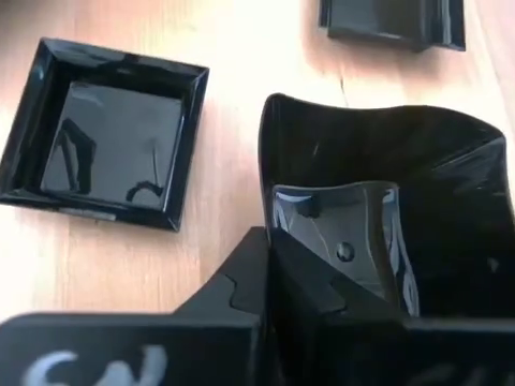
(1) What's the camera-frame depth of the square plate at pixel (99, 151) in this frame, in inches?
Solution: 5.1 inches.
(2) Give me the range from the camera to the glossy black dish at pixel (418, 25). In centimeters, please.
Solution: 15.6 centimeters.
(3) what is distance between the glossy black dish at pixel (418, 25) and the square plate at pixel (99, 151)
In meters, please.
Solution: 0.149 meters.
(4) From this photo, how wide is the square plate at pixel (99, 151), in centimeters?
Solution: 6.1 centimeters.
